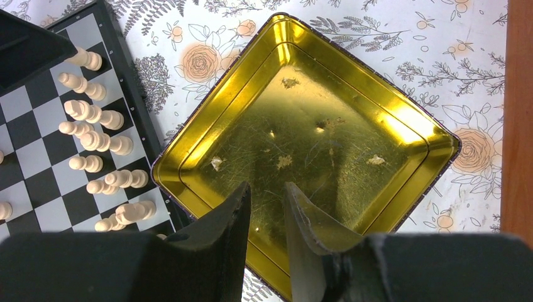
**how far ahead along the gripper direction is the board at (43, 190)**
60 mm ahead.

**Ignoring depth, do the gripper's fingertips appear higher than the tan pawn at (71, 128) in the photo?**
No.

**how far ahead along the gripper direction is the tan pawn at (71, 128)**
89 mm ahead.

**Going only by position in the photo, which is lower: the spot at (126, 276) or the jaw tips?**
In the photo, the spot at (126, 276) appears lower than the jaw tips.

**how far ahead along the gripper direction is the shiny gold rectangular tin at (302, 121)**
102 mm ahead.

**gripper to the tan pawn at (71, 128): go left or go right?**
Looks like left.

